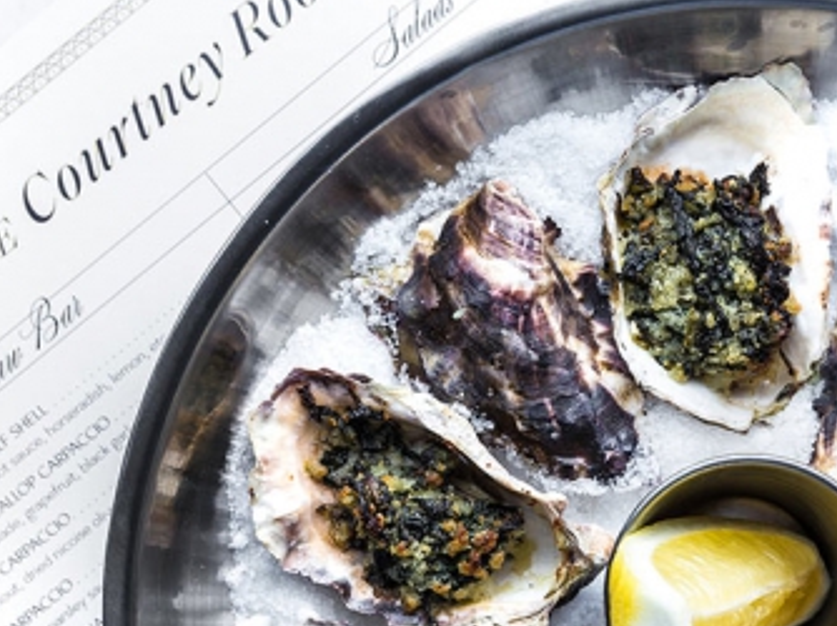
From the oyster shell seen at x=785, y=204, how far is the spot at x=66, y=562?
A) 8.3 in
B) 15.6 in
A
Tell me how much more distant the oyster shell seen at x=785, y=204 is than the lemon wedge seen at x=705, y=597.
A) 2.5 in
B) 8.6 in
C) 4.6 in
A
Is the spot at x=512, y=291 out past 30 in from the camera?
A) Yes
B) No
B
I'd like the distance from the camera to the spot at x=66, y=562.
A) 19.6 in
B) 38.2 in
A
